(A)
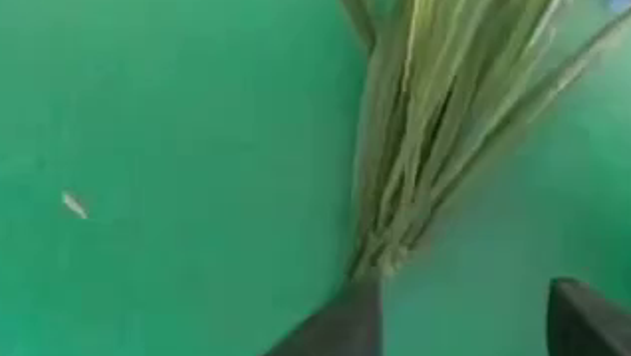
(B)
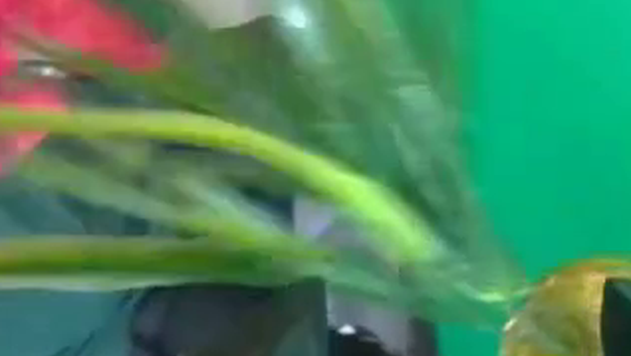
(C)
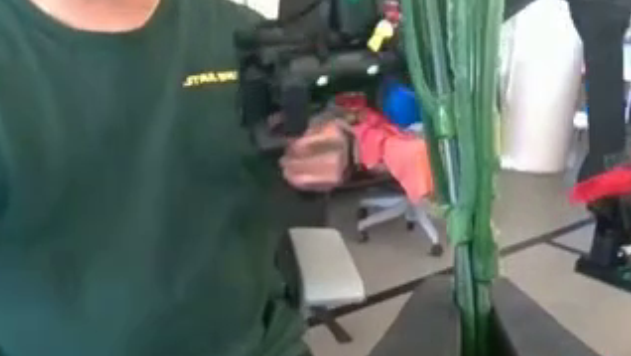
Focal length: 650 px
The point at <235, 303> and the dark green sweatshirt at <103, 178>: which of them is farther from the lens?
the point at <235, 303>

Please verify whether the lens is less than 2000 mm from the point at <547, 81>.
nope

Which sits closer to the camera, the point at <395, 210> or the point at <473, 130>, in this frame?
the point at <473, 130>

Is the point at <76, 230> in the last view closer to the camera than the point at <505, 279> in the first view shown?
nope

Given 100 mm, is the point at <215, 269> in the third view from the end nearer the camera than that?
nope

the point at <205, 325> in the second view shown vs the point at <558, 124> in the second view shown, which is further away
the point at <205, 325> in the second view shown

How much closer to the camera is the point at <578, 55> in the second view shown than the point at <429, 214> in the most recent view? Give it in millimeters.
2962 mm

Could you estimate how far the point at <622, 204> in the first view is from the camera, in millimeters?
172 mm

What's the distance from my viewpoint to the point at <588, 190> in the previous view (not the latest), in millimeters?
319 mm

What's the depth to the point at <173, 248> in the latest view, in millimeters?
687 mm

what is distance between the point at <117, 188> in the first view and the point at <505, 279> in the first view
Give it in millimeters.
111 mm

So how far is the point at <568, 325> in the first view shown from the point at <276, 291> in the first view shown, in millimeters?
111 mm

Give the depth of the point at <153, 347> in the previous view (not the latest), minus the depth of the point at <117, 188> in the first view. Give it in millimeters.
657 mm

